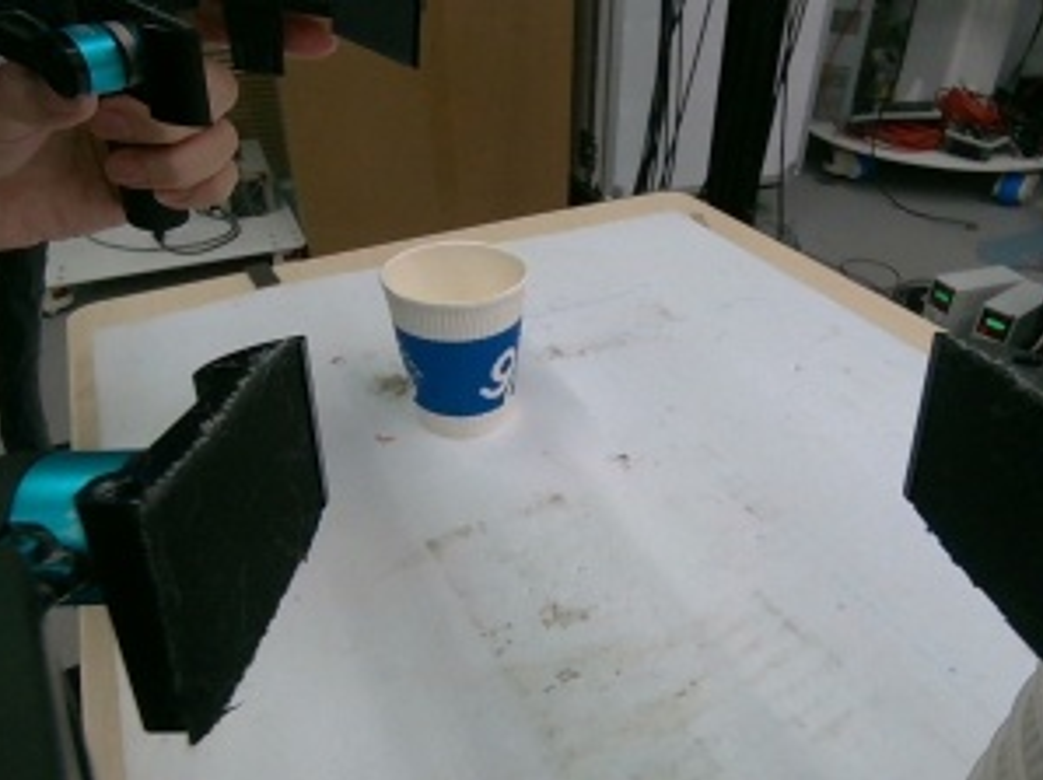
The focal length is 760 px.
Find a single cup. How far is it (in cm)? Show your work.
Pixel: (456, 337)
Endpoints: (444, 242), (493, 421)
Apparent span = √((493 - 444)² + (421 - 242)²) = 186 px
Actual span ≈ 10.6 cm
Depth = focal length · actual span / apparent span = 760 · 10.6 / 186 = 43.3 cm
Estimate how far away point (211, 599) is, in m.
0.072
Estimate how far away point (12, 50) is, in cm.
17.8
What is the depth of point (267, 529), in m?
0.084
